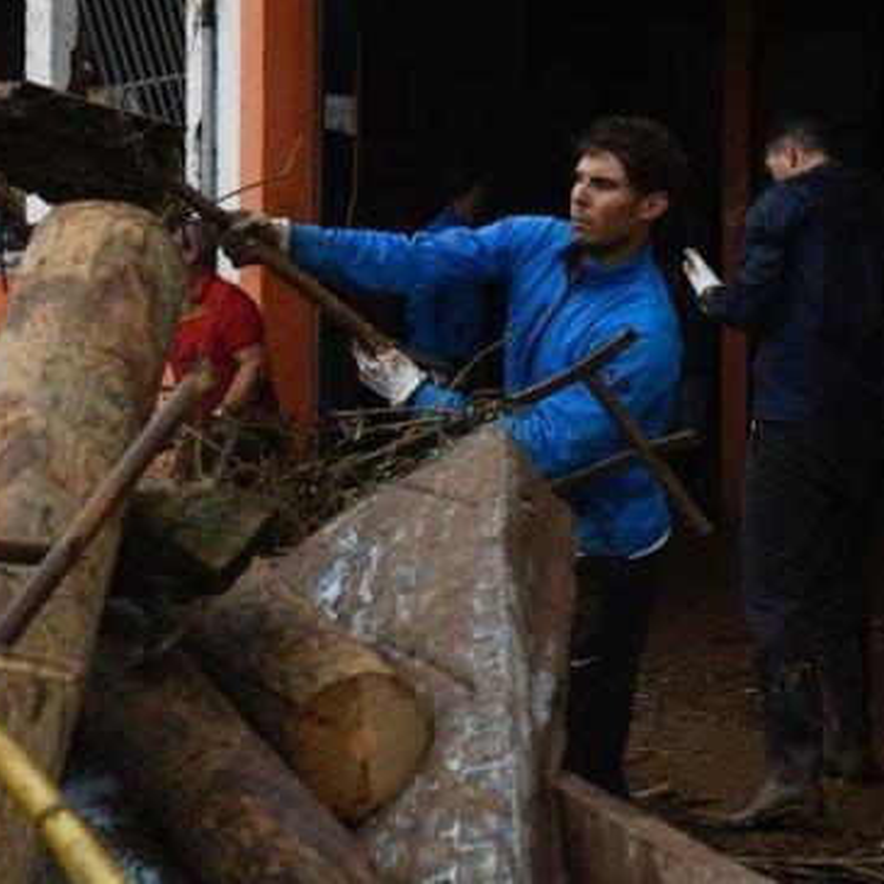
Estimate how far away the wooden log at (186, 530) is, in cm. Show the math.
Opposite edges: (124, 515), (278, 515)
Physical size ≈ 22.5 cm
Size in pixels = 278 − 124 = 154 px
Focal length ≈ 1720 px
Distance from the camera = focal length × physical size / size in pixels = 1720 × 22.5 / 154 = 251.3 cm
